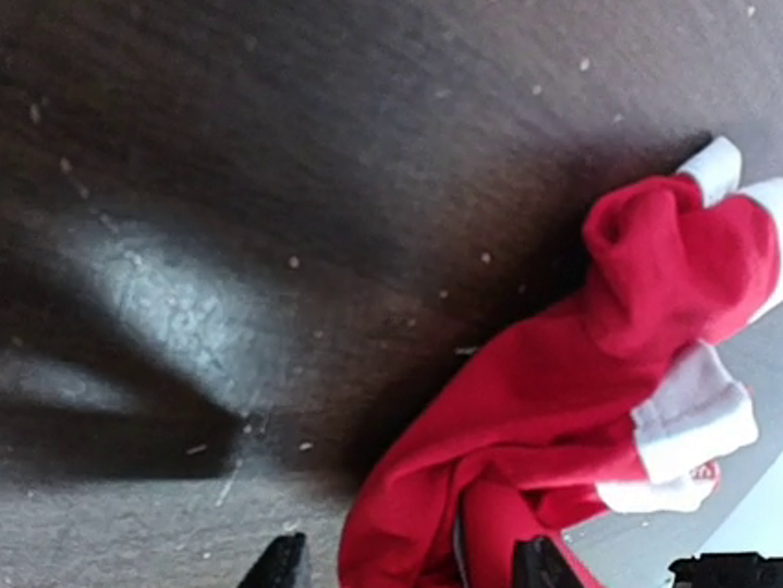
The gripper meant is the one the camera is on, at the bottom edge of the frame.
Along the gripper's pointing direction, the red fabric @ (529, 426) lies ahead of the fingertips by 23 mm.
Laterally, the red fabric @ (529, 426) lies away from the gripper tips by 22 mm right.
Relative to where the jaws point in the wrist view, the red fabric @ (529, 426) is 10 mm up.
